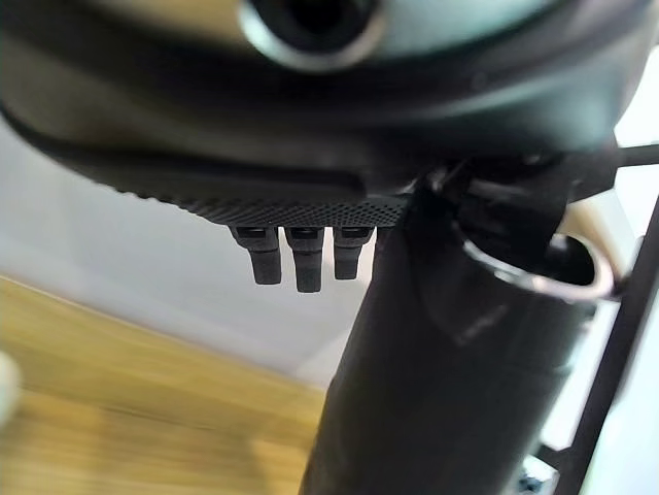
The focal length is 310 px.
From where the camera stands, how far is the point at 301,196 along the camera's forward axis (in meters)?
0.07

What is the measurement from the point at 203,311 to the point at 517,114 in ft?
1.38

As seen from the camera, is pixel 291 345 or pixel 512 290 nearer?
pixel 512 290

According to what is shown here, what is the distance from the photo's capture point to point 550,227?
64mm

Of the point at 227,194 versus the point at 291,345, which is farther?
the point at 291,345

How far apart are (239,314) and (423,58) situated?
16.73 inches

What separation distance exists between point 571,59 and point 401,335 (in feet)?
0.19

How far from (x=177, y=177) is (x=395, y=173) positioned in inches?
1.63

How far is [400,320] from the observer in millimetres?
74

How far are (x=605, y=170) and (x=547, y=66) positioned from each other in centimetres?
3.0

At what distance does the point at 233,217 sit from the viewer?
8.6 cm

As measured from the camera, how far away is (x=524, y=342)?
64 millimetres

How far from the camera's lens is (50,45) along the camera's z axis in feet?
0.13

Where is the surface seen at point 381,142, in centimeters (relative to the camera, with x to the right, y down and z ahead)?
(0.7, -2.0, 5.4)

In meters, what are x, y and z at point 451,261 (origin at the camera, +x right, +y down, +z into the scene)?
(0.022, 0.000, 0.064)

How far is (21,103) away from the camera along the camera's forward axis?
0.05m

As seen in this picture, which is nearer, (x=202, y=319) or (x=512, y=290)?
(x=512, y=290)

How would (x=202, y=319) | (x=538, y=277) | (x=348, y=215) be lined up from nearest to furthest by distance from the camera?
(x=538, y=277) → (x=348, y=215) → (x=202, y=319)

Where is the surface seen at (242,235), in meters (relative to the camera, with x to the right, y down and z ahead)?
(-0.036, -0.009, 0.113)

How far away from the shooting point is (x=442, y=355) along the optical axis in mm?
71

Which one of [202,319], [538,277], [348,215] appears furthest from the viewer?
[202,319]

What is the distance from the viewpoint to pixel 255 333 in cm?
44.8

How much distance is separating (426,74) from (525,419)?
74 millimetres
